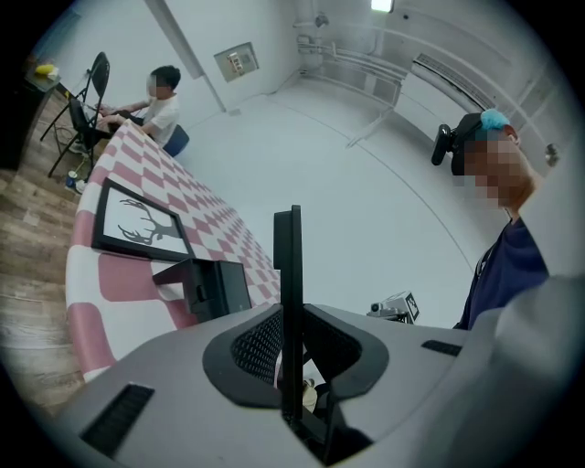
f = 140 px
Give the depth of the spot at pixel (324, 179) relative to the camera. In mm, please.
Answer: 1124 millimeters
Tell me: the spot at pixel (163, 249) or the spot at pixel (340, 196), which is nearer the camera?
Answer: The spot at pixel (163, 249)
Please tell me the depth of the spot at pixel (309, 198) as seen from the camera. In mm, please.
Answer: 1098 millimeters
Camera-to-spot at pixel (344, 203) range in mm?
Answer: 1046 millimeters
